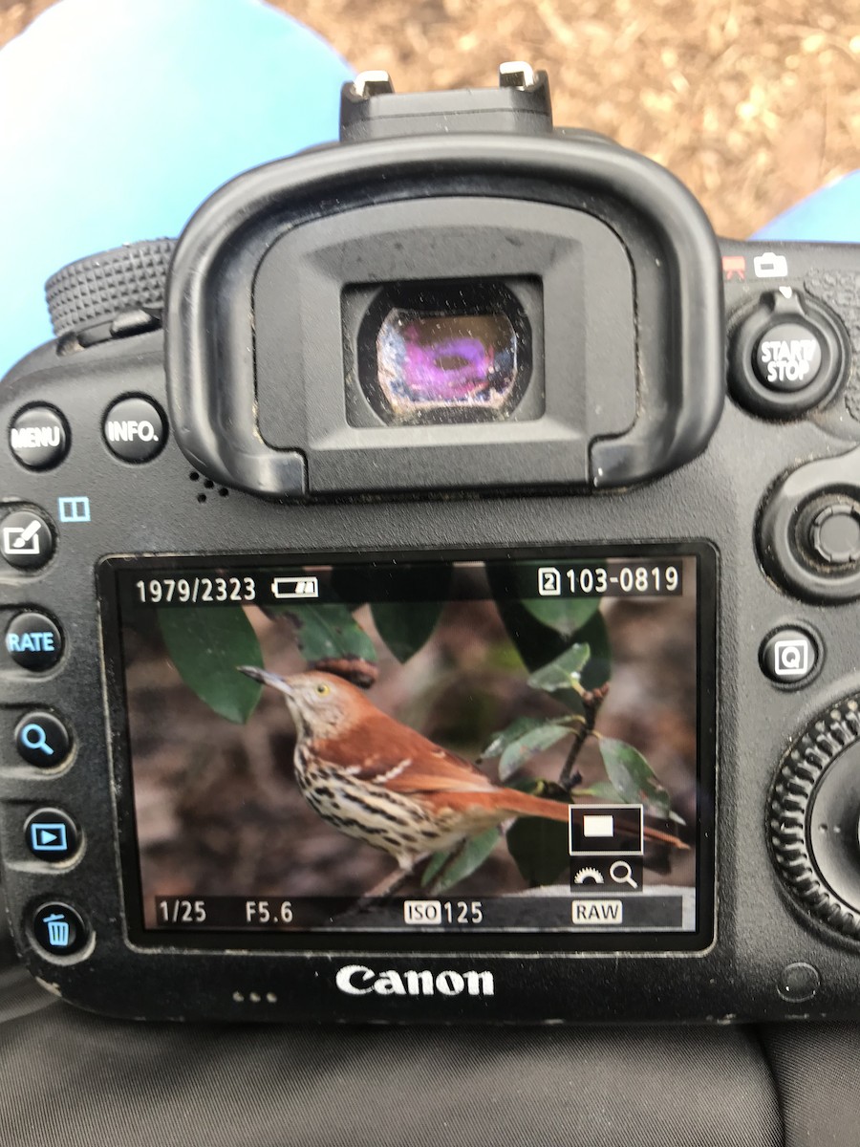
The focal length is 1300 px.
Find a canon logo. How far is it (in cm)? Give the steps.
Pixel: (412, 982)
Endpoints: (334, 980), (493, 985)
Size in pixels = √((493 - 334)² + (985 - 980)²) = 159 px
Actual size ≈ 1.8 cm
Depth = focal length × actual size / size in pixels = 1300 × 1.8 / 159 = 14.7 cm
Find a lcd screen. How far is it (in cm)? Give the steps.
Pixel: (419, 747)
Endpoints: (116, 744), (712, 752)
Size in pixels = √((712 - 116)² + (752 - 744)²) = 596 px
Actual size ≈ 6.7 cm
Depth = focal length × actual size / size in pixels = 1300 × 6.7 / 596 = 14.6 cm
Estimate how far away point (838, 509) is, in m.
0.139
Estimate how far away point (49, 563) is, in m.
0.148
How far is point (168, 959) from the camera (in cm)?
15.1
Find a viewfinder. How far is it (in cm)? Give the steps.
Pixel: (443, 354)
Endpoints: (356, 357), (531, 346)
Size in pixels = √((531 - 356)² + (357 - 346)²) = 175 px
Actual size ≈ 1.9 cm
Depth = focal length × actual size / size in pixels = 1300 × 1.9 / 175 = 14.1 cm
